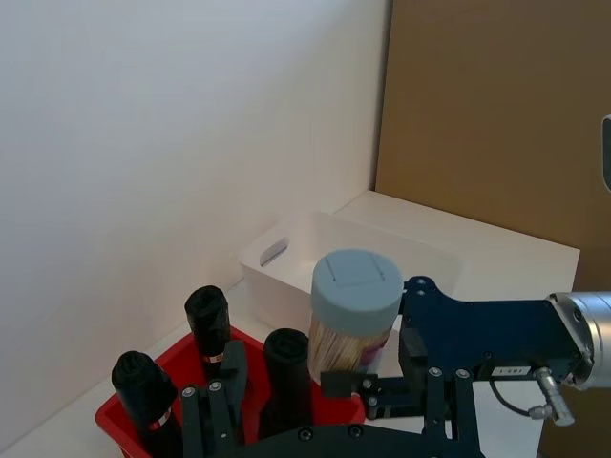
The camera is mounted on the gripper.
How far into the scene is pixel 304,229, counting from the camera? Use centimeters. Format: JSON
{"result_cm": 68.4}
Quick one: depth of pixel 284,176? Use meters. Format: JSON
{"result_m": 0.711}
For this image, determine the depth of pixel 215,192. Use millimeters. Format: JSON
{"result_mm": 580}
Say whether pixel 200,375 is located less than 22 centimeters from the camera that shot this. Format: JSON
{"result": false}
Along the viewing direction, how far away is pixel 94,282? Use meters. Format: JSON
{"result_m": 0.457}
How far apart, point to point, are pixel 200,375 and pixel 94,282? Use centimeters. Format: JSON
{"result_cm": 18.4}
